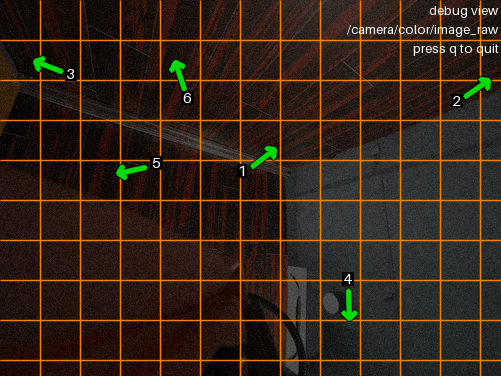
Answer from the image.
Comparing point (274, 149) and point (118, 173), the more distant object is point (274, 149).
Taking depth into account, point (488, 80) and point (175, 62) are 659 millimeters apart.
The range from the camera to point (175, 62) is 459 millimeters.
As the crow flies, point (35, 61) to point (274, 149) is 705 millimeters.
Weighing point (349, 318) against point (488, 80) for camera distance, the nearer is point (488, 80).
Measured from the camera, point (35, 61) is 486 millimeters away.
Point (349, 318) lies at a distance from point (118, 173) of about 3013 millimeters.
